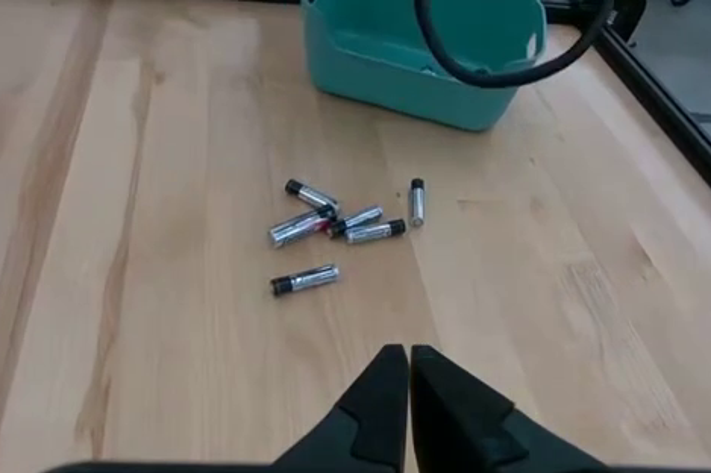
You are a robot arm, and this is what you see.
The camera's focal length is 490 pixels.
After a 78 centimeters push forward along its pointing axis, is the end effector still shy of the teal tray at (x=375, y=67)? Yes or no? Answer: No.
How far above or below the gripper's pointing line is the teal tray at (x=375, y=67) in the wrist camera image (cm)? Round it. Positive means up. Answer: +8
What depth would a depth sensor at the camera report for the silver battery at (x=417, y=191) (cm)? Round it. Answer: 37
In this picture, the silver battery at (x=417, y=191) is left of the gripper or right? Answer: right
